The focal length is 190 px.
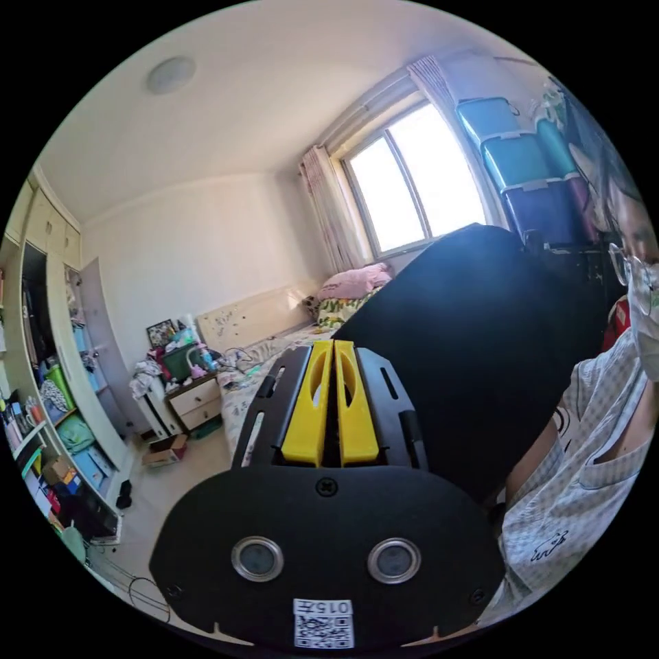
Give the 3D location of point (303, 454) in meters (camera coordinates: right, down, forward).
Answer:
(-0.010, 0.042, 0.060)

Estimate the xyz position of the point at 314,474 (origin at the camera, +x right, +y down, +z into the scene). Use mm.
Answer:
(-6, 41, 48)

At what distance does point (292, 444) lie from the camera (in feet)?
0.205

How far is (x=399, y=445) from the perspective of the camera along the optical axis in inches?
2.40

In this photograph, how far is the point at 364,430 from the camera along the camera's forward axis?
6.7cm

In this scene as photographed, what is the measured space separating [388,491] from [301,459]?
32mm

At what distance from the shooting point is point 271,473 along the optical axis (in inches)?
1.86

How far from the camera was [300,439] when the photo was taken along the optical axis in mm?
64

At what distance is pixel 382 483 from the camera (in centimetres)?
4.5

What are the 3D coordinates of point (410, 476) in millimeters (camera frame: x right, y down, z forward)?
(24, 43, 46)

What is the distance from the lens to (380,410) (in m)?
0.074

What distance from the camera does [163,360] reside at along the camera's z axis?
1.650m

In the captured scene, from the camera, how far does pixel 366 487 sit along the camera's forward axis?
0.146 ft
